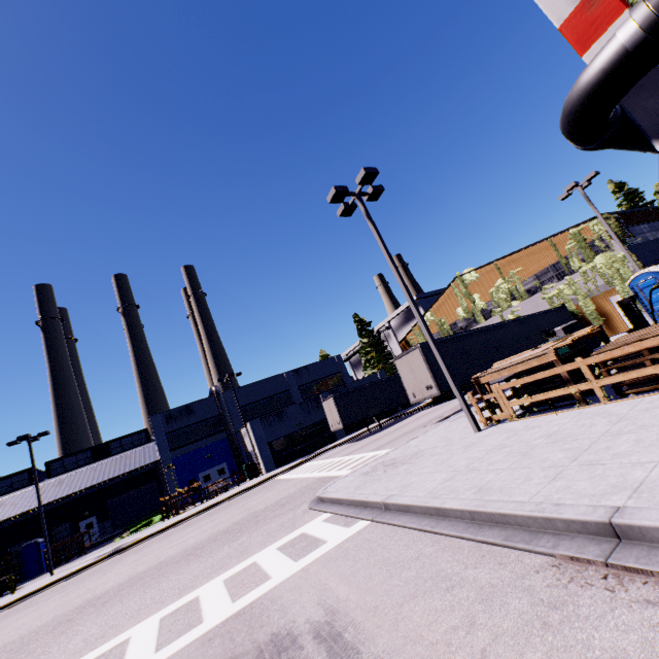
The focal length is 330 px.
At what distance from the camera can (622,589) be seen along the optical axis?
3.11 meters

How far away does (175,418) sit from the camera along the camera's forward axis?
120 ft

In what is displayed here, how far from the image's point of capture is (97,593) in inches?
494

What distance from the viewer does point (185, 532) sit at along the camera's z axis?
1800cm

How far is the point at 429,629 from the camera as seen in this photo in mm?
3645

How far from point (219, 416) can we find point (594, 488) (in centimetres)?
3851

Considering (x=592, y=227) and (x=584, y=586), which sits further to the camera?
(x=592, y=227)

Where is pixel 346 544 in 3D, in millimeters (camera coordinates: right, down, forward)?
(361, 4556, 6992)

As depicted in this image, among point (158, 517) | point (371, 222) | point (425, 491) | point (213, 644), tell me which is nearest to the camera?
point (213, 644)

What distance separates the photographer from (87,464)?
1580 inches

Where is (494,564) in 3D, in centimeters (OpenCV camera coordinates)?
(214, 304, 426)

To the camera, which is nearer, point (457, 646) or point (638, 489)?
point (457, 646)

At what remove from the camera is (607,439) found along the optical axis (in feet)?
19.4

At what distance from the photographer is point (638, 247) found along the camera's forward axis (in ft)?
72.1

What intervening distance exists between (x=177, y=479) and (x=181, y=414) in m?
6.66

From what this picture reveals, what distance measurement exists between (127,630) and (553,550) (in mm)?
9106

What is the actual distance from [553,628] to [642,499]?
75.9 inches

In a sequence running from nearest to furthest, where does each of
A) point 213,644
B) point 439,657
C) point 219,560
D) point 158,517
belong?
point 439,657 → point 213,644 → point 219,560 → point 158,517

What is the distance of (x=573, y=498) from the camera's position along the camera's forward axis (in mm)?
4465

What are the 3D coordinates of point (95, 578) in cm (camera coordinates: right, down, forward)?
(-1145, 1216, 1611)

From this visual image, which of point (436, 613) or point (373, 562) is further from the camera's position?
point (373, 562)

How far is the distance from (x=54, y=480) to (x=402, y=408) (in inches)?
1551

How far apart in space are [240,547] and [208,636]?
5063mm
